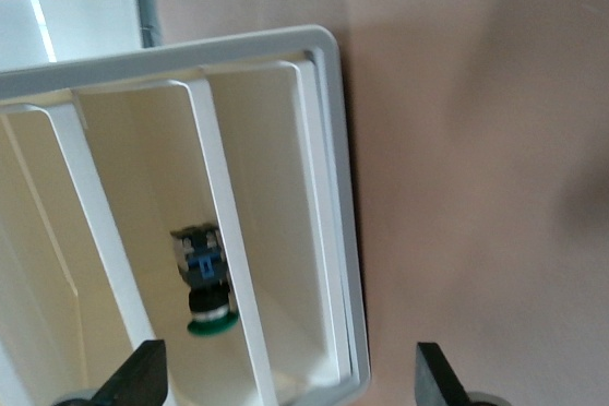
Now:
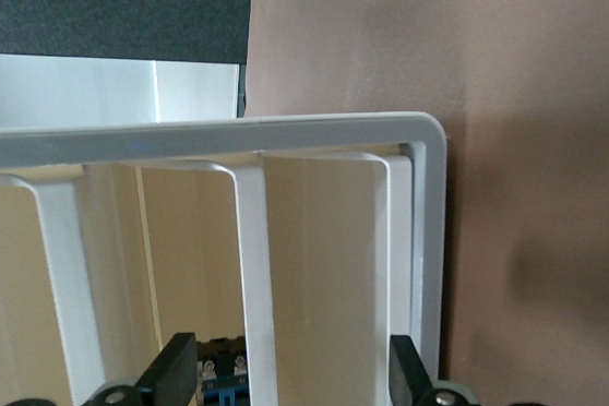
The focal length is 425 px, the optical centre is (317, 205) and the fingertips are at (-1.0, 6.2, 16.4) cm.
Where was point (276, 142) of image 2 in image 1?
[216, 58]
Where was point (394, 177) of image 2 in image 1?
[304, 78]
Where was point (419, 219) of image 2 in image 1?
[326, 111]
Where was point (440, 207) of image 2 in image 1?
[339, 98]
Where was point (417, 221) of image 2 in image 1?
[325, 112]
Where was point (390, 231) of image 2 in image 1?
[306, 123]
